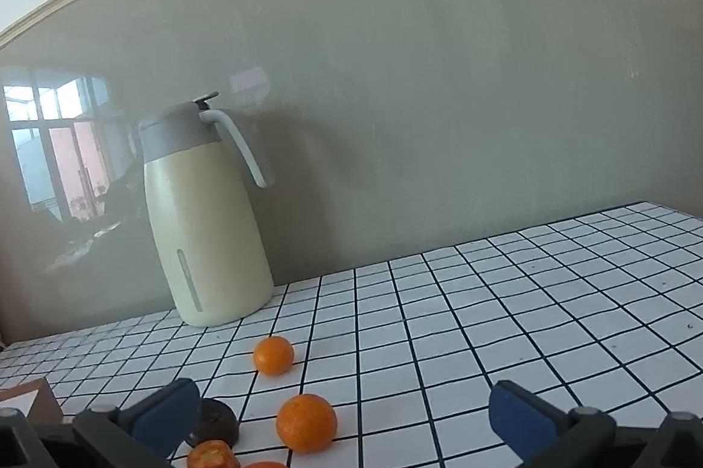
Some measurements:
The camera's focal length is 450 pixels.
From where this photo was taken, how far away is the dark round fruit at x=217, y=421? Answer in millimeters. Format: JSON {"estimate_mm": 298}
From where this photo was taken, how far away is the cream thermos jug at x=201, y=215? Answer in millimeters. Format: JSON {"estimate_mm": 504}
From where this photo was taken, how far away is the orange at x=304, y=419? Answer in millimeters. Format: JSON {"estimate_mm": 268}
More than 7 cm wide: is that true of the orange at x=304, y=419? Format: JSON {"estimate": false}
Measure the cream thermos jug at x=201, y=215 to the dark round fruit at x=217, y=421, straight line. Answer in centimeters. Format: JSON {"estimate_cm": 28.2}
